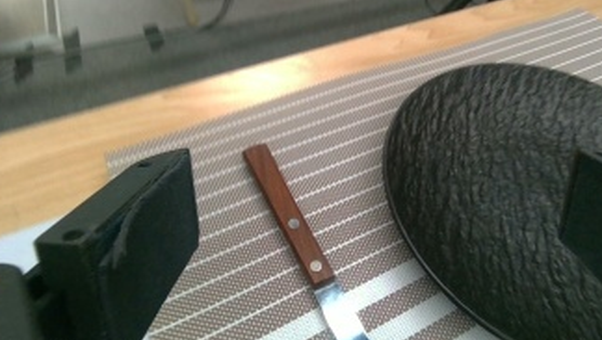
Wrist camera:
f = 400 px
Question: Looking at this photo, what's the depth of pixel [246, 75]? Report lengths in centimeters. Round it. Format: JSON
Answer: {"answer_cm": 34}

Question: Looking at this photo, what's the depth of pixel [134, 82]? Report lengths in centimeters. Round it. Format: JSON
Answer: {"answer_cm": 133}

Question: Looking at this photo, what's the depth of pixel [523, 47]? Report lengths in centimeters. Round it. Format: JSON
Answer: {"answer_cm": 34}

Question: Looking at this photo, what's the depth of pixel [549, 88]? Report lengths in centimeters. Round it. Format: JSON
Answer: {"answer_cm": 27}

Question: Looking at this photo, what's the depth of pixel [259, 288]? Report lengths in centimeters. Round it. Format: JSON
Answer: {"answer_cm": 21}

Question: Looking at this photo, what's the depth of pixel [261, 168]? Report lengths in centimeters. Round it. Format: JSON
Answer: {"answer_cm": 25}

